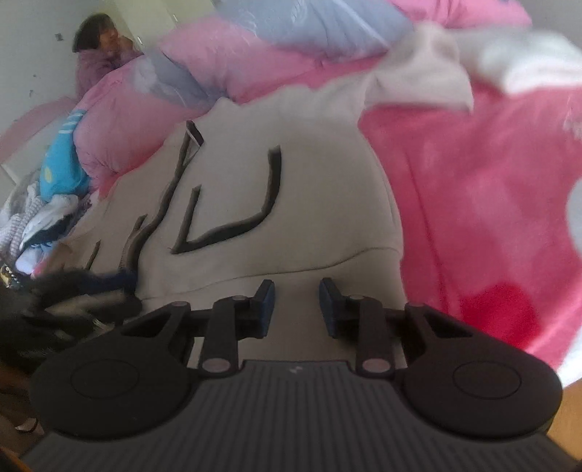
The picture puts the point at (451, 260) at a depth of 13.4 cm.
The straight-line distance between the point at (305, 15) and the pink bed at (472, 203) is 48.5 cm.
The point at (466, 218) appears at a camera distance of 15.0 cm.
